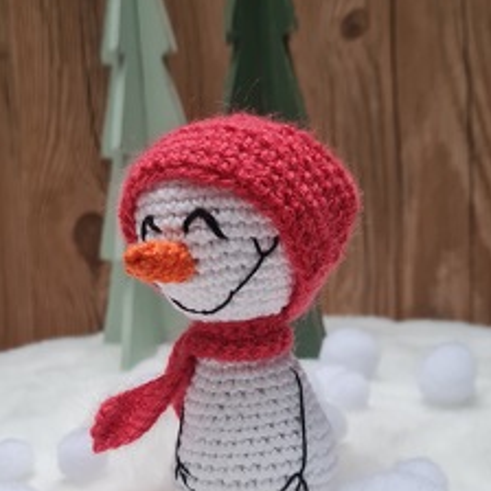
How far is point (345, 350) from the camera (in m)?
0.46
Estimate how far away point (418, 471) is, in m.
0.28
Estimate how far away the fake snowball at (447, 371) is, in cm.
38.5
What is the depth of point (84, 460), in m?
0.30
